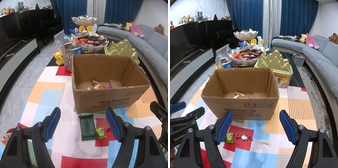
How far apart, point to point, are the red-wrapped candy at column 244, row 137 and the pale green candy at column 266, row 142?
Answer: about 3.1 in
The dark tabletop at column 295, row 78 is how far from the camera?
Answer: about 20.0 in
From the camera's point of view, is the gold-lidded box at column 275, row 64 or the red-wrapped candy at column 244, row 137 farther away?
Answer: the gold-lidded box
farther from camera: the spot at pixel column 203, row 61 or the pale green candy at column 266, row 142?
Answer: the spot at pixel column 203, row 61
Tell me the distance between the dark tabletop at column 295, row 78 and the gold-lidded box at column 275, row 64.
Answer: about 9.0 in
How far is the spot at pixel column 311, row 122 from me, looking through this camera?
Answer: about 10.2 in
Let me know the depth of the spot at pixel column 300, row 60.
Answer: about 55.7 in
